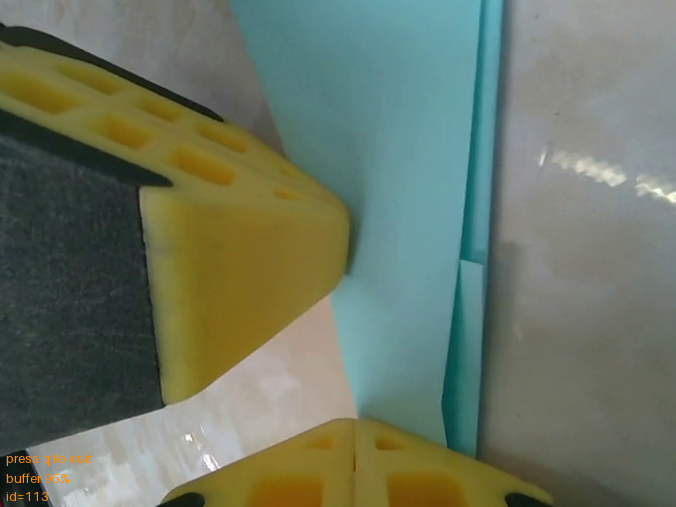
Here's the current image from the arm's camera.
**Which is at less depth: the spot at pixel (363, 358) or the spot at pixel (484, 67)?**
The spot at pixel (484, 67)

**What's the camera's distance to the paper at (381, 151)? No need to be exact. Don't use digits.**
Eight centimetres

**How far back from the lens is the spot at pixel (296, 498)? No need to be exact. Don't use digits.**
Seven centimetres

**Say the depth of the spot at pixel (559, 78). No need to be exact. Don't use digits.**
Six centimetres

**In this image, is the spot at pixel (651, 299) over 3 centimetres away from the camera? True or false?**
True

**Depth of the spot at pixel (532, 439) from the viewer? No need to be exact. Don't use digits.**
Seven centimetres

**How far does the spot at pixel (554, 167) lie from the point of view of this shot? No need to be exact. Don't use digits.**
Six centimetres

